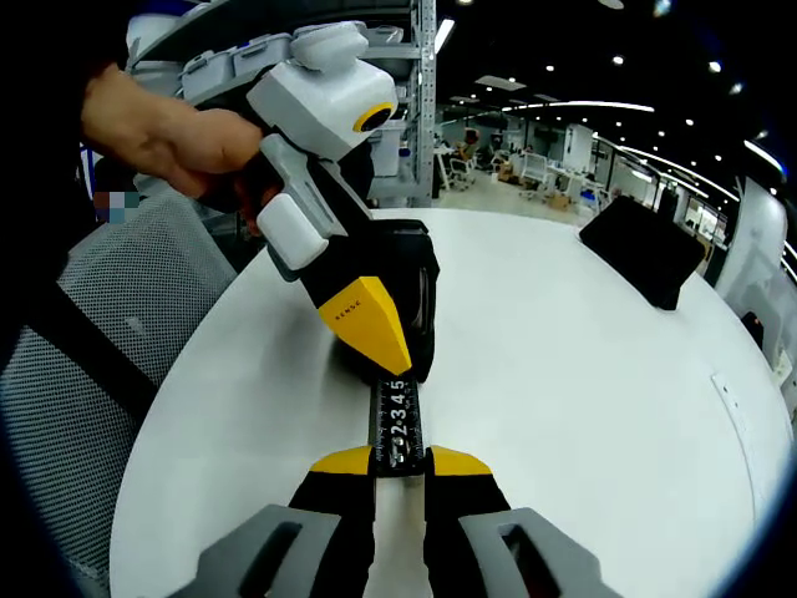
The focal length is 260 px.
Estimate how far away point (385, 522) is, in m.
0.100
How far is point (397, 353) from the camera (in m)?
0.130
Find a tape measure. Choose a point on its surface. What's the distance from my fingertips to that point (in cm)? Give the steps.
Where the fingertips would meet: at (410, 437), depth ≈ 12.5 cm
Tape measure: at (400, 441), depth ≈ 11.4 cm
Ahead = object depth − fingertip depth = 11.4 − 12.5 = -1.1 cm
Right of the fingertips ≈ -0.5 cm
Down from the fingertips ≈ -0.3 cm
Total distance = √(ahead² + right² + down²) = √((-1.1)² + (-0.5)² + (-0.3)²) = 1.2 cm
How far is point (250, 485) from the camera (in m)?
0.106
